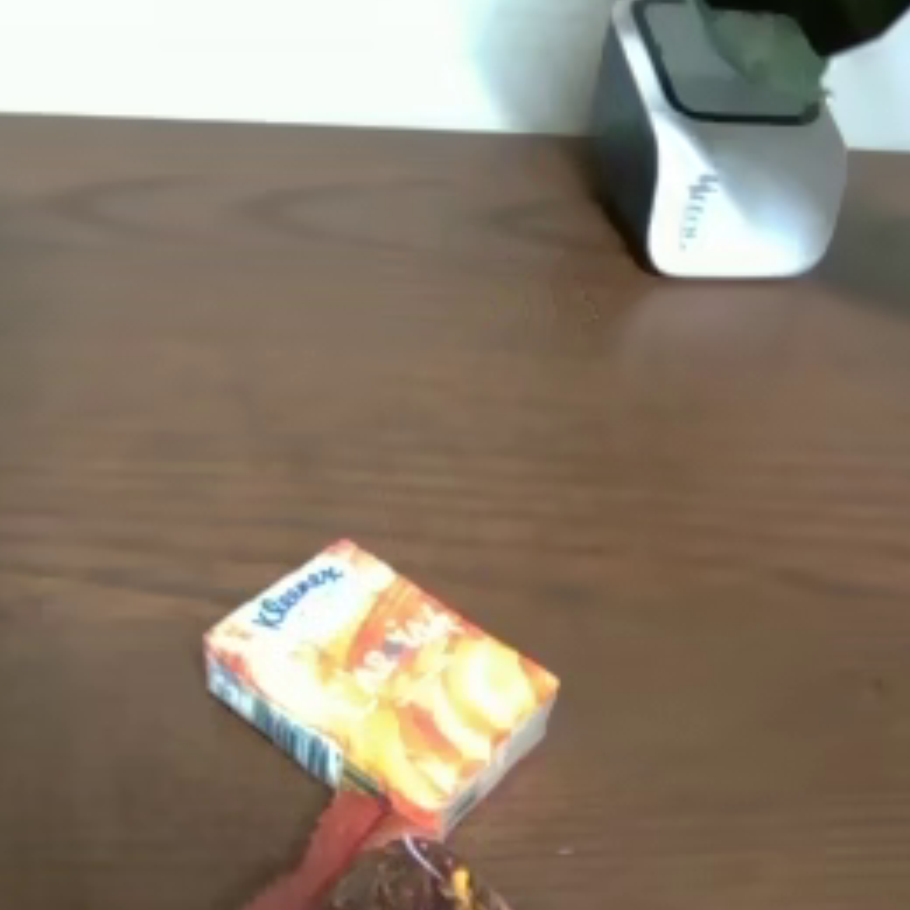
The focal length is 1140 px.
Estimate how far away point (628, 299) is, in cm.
48.7
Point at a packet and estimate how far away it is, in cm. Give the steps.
Pixel: (397, 698)
Edges: (315, 775), (433, 597)
Apparent size = √((433 − 315)² + (775 − 597)²) = 214 px
True size ≈ 5.5 cm
Depth = focal length × true size / apparent size = 1140 × 5.5 / 214 = 29.3 cm
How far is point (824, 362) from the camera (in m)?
0.465
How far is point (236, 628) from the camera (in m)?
0.286
